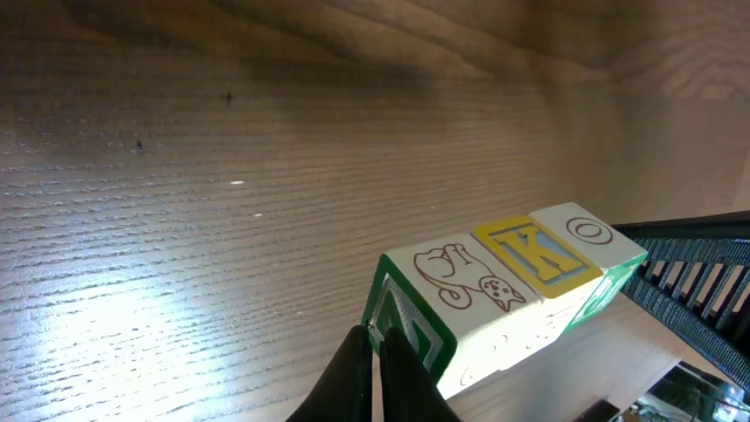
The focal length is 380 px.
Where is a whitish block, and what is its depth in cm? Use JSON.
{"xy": [449, 294], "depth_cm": 8.9}
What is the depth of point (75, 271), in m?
0.138
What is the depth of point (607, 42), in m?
0.305
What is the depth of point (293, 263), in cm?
18.9
